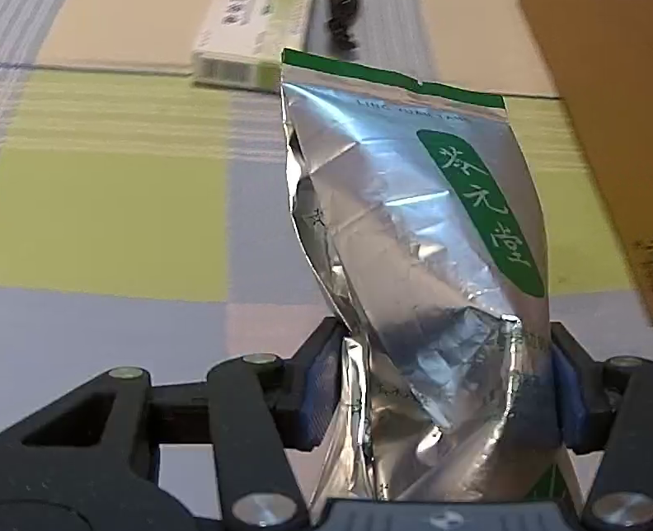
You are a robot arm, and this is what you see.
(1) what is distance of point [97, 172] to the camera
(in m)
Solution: 0.344 m
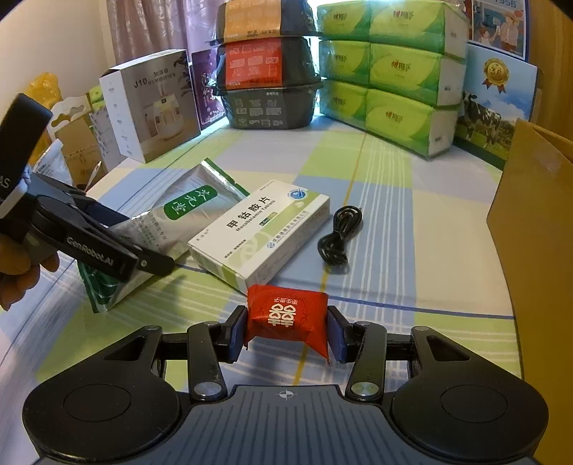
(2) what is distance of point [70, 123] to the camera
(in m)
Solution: 0.748 m
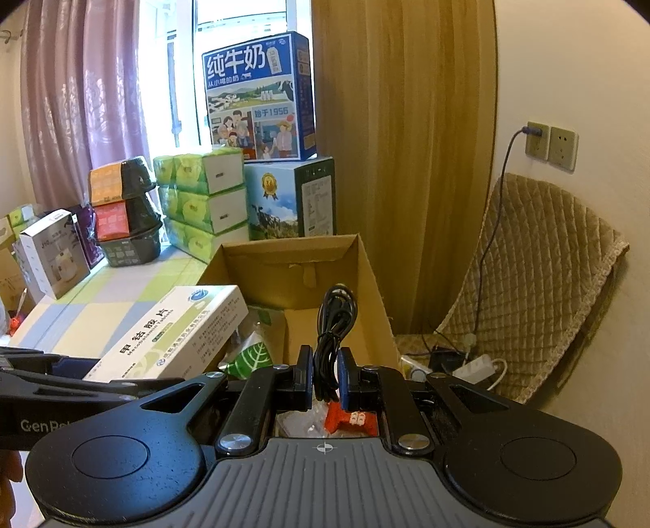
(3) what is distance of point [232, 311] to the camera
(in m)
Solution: 0.216 m
